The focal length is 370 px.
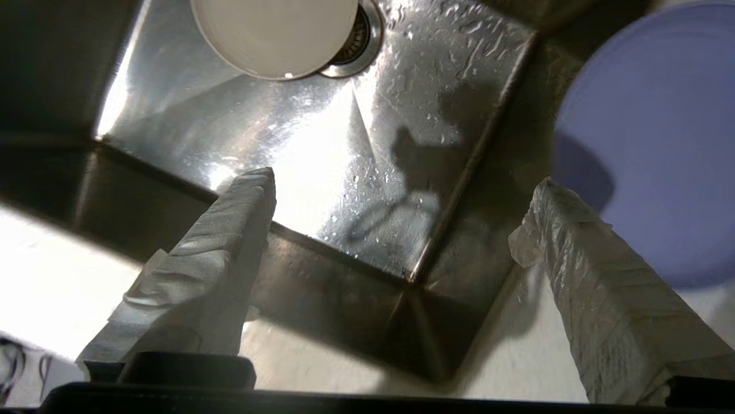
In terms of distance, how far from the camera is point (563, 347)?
29.9cm

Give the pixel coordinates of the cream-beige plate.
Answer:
(275, 34)

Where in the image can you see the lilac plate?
(660, 144)

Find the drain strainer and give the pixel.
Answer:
(359,43)

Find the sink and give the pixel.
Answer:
(344,144)

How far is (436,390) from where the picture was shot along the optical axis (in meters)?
0.30

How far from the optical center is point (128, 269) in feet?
0.97
